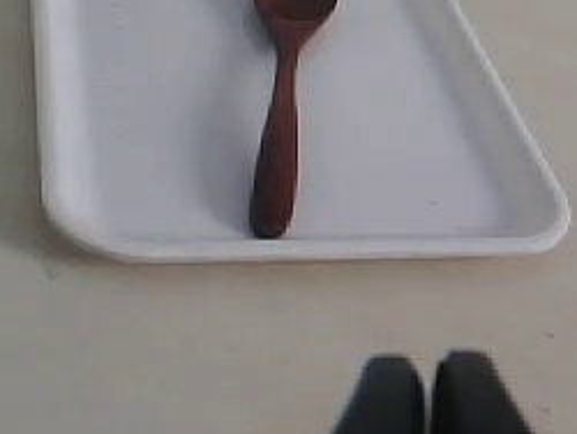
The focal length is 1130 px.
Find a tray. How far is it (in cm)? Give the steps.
Location: (421, 158)
Opposite edges: (38, 73), (495, 73)
Size in pixels = 495 − 38 = 457 px
Actual size ≈ 19.8 cm
Distance from the camera = focal length × actual size / size in pixels = 1130 × 19.8 / 457 = 49.0 cm
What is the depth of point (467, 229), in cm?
44.1
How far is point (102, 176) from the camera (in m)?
0.41
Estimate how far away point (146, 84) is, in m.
0.46
